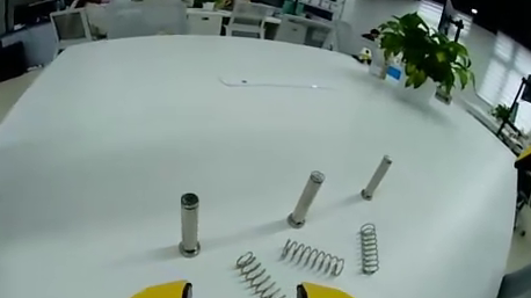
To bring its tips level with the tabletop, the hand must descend 5.3 cm.
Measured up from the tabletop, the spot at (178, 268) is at 0.0 cm.
